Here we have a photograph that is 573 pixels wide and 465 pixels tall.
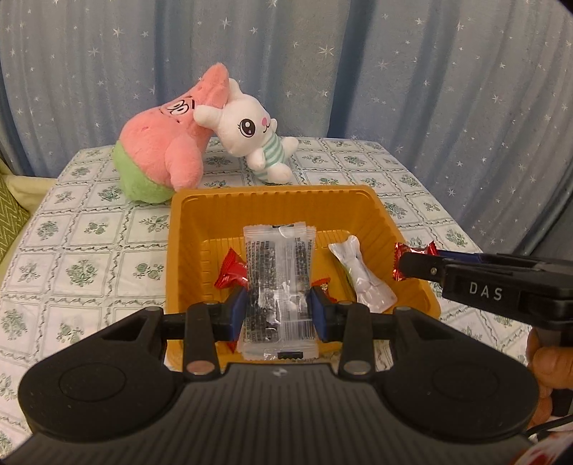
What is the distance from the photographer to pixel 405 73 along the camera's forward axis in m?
0.569

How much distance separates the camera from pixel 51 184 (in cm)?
66.3

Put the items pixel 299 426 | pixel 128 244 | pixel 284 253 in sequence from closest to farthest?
pixel 299 426 → pixel 284 253 → pixel 128 244

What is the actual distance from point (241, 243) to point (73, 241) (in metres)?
0.260

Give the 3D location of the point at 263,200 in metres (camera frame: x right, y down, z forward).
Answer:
(-0.020, -0.033, 0.336)

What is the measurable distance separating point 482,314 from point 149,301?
468 mm

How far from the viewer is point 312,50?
1.646ft

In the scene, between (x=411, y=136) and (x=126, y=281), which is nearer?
(x=126, y=281)

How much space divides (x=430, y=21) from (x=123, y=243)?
84.2 centimetres

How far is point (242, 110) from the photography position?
383mm

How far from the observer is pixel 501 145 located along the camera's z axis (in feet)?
2.342

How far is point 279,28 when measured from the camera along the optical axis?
51.8cm

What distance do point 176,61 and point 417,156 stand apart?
792mm

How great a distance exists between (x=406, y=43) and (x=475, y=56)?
0.786 ft

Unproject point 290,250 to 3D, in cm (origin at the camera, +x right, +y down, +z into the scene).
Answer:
(0.6, 1.4, 15.6)

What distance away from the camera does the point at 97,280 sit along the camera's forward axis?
27.9 centimetres

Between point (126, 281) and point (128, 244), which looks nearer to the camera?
point (126, 281)

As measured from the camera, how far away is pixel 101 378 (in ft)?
0.154

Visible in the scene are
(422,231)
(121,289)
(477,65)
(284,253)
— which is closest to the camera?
(284,253)

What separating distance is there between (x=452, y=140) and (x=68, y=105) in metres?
1.257

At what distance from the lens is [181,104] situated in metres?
0.375

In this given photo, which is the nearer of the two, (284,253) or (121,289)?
(284,253)

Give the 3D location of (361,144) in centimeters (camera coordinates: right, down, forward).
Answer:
(21.4, -21.6, 65.7)
